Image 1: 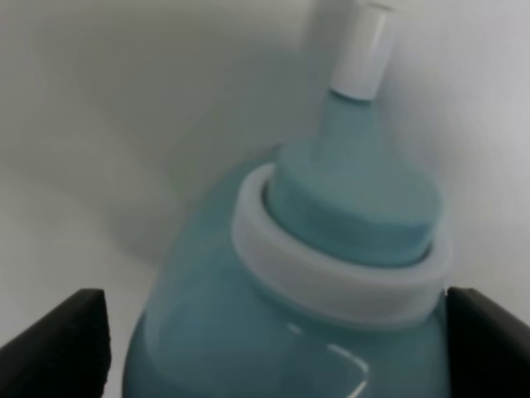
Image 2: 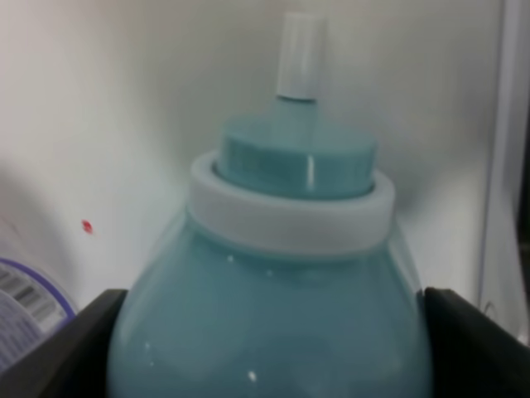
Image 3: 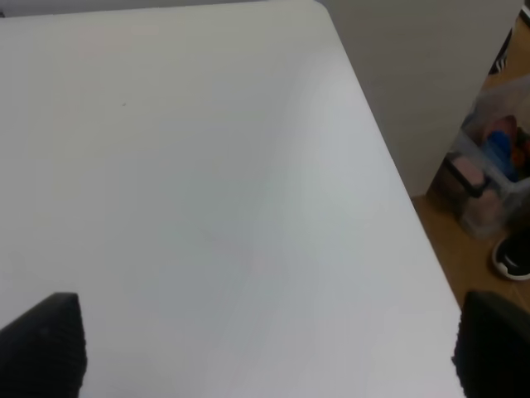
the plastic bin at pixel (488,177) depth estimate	124.1cm
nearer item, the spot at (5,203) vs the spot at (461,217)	The spot at (5,203)
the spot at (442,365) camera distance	35.8cm
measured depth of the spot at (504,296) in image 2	15.5cm
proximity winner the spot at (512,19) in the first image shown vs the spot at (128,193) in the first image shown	The spot at (512,19) in the first image shown
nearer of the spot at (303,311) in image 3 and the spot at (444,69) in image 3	The spot at (303,311) in image 3
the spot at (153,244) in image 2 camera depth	17.6cm
